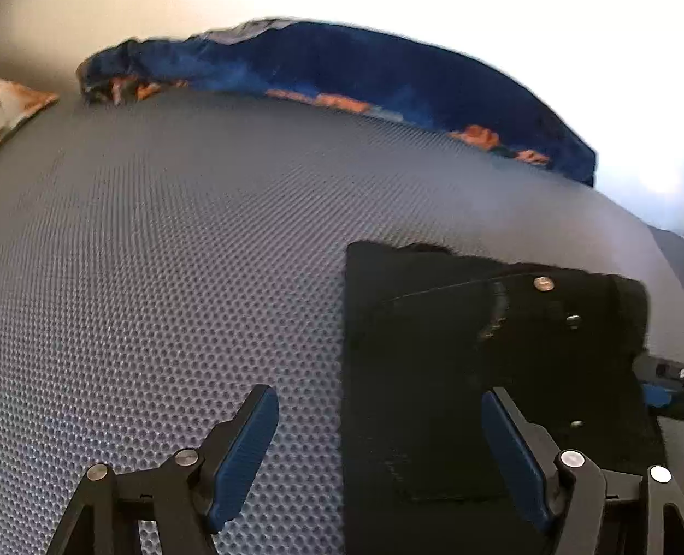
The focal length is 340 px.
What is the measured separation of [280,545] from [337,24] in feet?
1.838

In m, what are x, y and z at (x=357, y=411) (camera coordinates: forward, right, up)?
(0.179, 0.008, -0.075)

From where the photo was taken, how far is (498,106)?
0.416 meters

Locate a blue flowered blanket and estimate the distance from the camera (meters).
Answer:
[355, 78], 0.399 meters

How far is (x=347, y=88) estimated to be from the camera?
0.409 metres

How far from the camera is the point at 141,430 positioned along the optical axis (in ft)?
0.493

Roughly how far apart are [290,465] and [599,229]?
21.03 inches

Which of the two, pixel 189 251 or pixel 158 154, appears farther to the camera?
pixel 158 154

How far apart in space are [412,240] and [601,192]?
0.603m

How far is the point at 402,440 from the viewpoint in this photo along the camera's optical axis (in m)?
0.165

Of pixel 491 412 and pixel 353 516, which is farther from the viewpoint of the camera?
pixel 353 516

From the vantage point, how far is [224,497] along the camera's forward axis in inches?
2.53

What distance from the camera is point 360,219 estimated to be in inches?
11.46

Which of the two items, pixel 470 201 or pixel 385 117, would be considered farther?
pixel 385 117

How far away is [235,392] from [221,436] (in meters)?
0.104

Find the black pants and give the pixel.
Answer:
(464,368)

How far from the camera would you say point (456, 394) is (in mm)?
173

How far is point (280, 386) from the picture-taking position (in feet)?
0.615

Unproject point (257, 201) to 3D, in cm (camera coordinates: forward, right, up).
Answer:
(28.3, -7.4, 6.7)
